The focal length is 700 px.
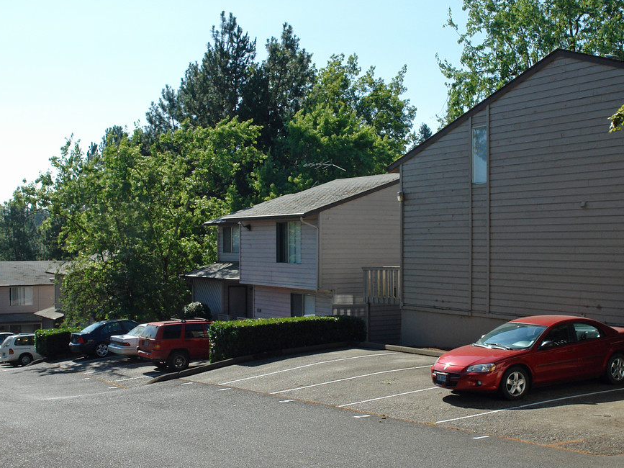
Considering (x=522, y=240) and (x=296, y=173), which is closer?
(x=522, y=240)

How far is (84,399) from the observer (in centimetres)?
1734

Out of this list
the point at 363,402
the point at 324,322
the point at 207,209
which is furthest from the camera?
the point at 207,209

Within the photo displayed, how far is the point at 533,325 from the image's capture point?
44.7ft

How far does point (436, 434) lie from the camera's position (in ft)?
35.4

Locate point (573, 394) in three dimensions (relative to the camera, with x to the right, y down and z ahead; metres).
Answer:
(4.88, 3.00, 12.98)

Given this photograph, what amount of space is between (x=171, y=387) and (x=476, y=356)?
8.69m

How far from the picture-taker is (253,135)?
4822cm

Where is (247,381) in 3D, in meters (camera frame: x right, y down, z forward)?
(-1.65, 3.76, 17.79)

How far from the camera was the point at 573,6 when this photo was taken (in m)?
37.1

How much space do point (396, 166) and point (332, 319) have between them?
17.7 ft

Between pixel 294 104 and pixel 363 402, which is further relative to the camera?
pixel 294 104

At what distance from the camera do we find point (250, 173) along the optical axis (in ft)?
164

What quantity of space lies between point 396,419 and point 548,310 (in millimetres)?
7290

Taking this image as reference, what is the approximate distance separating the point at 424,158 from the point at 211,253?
18312 mm

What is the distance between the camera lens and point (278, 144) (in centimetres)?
5210

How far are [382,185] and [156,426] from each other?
1583cm

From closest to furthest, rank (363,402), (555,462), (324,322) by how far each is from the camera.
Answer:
1. (555,462)
2. (363,402)
3. (324,322)

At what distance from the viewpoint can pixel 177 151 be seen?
54209 millimetres

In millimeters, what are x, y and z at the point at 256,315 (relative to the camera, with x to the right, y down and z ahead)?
(-2368, 3465, 29961)

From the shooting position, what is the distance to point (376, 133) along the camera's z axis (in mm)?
58642

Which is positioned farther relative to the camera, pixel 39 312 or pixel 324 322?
pixel 39 312

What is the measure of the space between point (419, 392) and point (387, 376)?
2162mm
